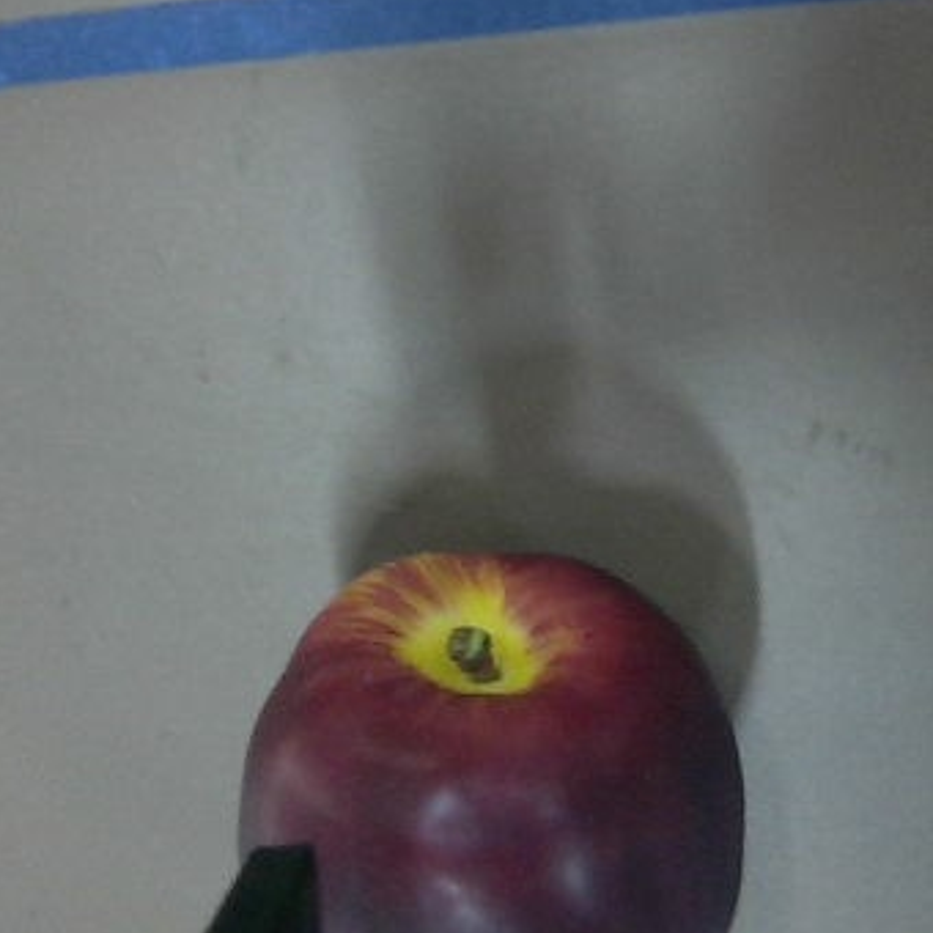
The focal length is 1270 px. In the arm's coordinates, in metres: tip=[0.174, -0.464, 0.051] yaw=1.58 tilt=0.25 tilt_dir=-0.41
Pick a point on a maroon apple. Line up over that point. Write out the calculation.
Maroon apple: at (489, 805)
Spot straight below the gripper: (707, 710)
Error right in the picture ≈ -0.029 m
Error up in the picture ≈ -0.001 m
Picture right, in the arm's axes = (cos(yaw), sin(yaw)) = (cos(1.58), sin(1.58)) = (-0.009, 1.000)
Picture up, in the arm's axes = (-sin(yaw), cos(yaw)) = (-1.000, -0.009)
Move = error right × picture right + error up × picture up = -0.029 × (-0.009, 1.000) + (-0.001) × (-1.000, -0.009) = (0.001, -0.029) m
Goal = tip + move = (0.174, -0.464) + (0.001, -0.029) = (0.175, -0.493) m
Length of the move = √(0.001² + (-0.029)²) = 0.029 m
Lined up before the move (within 0.02 m)? 0.029 ≥ 0.02, so no
